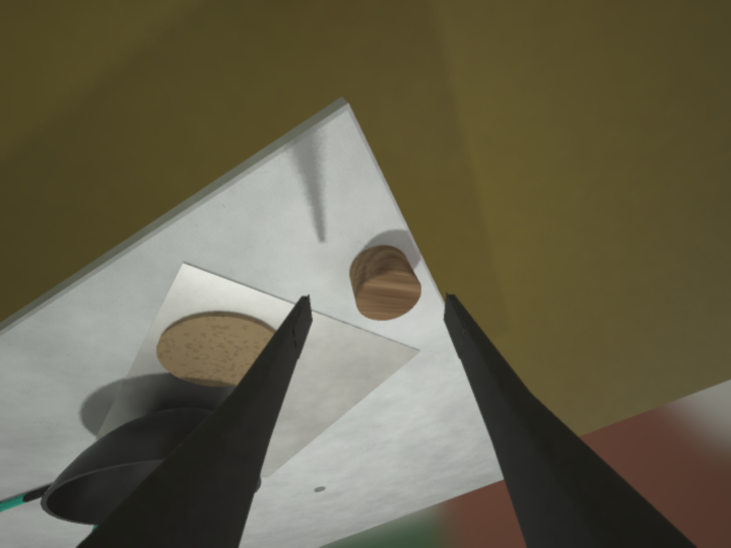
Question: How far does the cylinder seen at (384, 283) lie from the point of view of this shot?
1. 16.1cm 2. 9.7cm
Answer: 1

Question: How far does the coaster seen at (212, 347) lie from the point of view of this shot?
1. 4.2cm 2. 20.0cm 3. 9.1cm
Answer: 2

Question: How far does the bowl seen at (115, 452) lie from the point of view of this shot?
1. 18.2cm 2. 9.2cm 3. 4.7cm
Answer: 1

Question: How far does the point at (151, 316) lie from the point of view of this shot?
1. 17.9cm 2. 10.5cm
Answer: 1

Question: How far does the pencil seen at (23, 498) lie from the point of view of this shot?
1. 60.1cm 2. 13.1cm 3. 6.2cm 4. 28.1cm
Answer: 4

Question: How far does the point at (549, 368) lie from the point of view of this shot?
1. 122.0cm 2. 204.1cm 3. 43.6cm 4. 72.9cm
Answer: 2

